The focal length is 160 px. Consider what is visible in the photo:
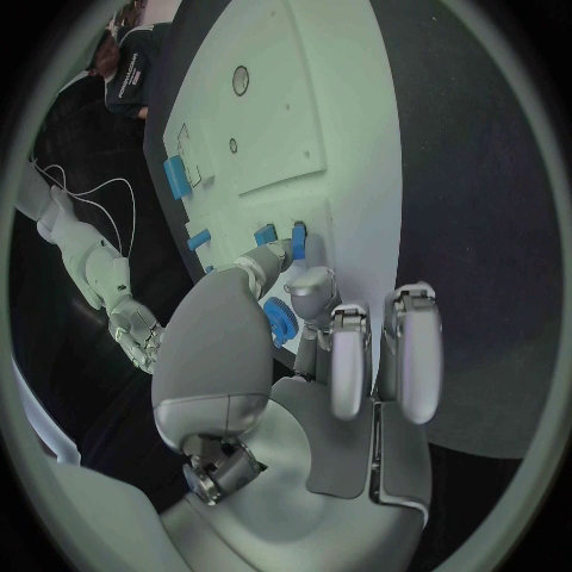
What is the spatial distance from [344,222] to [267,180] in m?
0.072

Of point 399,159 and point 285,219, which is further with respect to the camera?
point 285,219

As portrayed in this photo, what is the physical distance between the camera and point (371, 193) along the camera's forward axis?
92mm

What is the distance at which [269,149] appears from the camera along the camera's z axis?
0.113 m

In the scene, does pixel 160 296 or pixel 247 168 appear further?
pixel 160 296

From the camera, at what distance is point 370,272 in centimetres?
12.1

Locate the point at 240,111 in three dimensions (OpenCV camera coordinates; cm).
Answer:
(-4.1, -12.4, 10.8)

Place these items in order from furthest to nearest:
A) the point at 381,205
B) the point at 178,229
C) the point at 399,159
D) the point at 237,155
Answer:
the point at 178,229 → the point at 237,155 → the point at 381,205 → the point at 399,159

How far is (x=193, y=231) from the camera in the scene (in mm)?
289

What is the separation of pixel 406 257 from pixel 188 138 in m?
0.253

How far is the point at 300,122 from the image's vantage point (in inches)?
3.47

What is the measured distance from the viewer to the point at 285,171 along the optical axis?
4.52 inches

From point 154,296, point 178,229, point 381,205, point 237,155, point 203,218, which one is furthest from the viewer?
point 154,296

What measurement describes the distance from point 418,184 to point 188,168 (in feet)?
0.874

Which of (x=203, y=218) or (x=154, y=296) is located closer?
(x=203, y=218)

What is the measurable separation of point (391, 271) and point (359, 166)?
0.214ft

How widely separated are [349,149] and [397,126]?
0.107ft

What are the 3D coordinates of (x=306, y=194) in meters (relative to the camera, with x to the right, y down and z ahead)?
(0.016, -0.059, 0.123)

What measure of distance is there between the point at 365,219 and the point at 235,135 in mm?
132

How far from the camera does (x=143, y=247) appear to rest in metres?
0.632

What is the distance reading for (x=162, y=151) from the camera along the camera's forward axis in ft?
0.889

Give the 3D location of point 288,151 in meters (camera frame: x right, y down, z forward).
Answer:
(0.001, -0.080, 0.105)

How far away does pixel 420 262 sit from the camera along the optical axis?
9.2 cm
